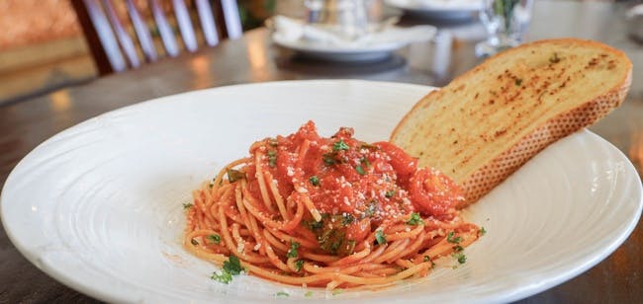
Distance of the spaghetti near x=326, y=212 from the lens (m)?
Approx. 0.408 metres.
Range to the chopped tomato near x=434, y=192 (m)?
Approx. 0.427 metres.
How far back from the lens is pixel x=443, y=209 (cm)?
Approx. 42.8 centimetres.
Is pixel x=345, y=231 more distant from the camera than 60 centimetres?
No.
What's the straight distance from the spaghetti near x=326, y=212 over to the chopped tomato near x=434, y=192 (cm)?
Approx. 5.5 centimetres.
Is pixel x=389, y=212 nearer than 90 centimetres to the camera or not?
Yes.
